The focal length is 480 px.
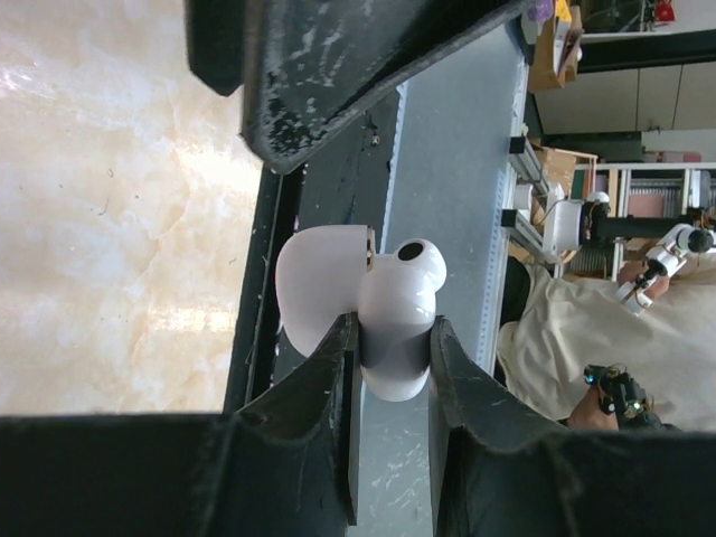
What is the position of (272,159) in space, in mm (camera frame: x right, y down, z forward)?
(-17, -22, 99)

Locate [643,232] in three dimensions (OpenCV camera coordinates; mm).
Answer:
(566, -72, 912)

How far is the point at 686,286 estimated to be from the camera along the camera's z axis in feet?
2.837

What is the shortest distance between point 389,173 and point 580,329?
0.738 meters

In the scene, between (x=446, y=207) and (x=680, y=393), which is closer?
(x=446, y=207)

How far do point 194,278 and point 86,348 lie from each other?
64 mm

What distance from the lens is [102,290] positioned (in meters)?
0.223

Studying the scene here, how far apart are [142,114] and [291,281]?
0.140 metres

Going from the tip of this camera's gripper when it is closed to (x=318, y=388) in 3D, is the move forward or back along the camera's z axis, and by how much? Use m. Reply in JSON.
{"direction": "back", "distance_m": 0.058}

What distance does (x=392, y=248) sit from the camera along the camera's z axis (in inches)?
17.96

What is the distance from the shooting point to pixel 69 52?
0.666 ft

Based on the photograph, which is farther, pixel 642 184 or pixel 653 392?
pixel 642 184

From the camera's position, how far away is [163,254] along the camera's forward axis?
24.9 centimetres

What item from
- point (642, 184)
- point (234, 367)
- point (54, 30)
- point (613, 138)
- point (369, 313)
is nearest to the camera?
point (369, 313)

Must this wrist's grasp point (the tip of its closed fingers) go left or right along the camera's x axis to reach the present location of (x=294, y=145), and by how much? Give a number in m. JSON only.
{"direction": "left", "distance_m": 0.024}

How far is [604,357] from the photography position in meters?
0.938

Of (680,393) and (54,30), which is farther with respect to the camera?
(680,393)

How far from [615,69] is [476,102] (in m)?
4.083

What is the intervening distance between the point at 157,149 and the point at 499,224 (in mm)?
624

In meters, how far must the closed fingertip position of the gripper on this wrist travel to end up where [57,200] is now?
0.151

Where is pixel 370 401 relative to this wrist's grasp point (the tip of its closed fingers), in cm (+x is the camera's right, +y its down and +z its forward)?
(0.1, 10.1, 29.2)

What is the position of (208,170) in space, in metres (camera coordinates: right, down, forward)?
(-0.081, -0.053, 0.269)

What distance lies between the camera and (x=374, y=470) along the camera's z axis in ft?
1.499

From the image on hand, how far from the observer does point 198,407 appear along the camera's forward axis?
27.7 centimetres

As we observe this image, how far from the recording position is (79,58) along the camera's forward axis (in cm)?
20.6

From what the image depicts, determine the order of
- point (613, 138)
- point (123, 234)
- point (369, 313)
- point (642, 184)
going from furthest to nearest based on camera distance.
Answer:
point (613, 138) → point (642, 184) → point (123, 234) → point (369, 313)

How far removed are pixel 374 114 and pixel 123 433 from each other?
1.296 ft
